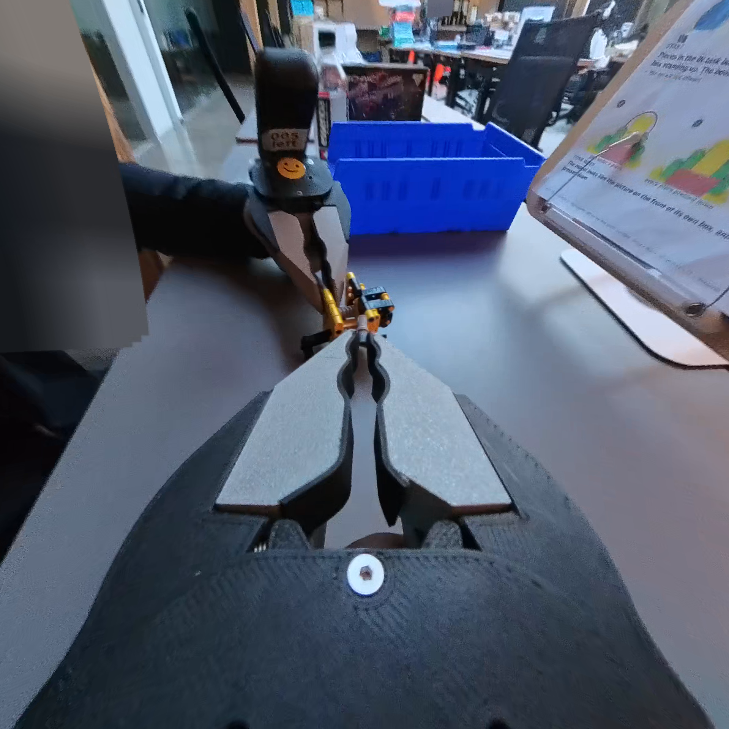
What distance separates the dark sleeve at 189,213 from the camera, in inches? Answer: The camera is 15.0 in from the dark sleeve at 189,213.
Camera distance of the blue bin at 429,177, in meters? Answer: It's about 0.407 m away.
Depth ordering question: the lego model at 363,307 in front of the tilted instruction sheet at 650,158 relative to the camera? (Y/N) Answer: Y
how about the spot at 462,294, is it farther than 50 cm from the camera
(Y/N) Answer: N
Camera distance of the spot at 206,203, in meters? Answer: Approximately 0.376 m.
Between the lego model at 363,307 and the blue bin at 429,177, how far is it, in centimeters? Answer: 26.8 cm or so.
